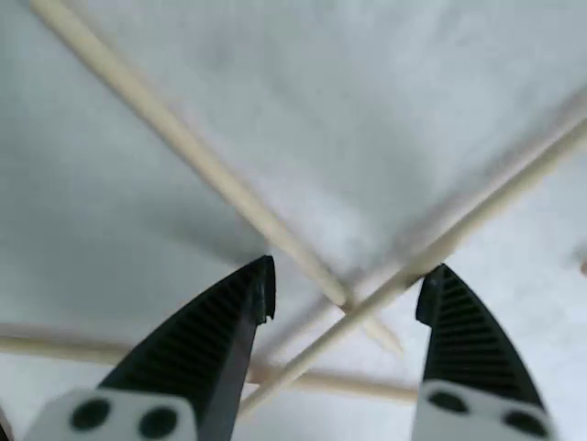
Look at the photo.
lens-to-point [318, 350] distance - 0.147 metres.
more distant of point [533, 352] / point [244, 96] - Point [533, 352].
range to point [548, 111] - 0.109 metres.
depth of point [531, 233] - 0.128 metres.
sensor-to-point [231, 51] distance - 0.105 metres.
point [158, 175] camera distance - 0.123 metres.
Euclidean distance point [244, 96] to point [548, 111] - 0.080 metres.
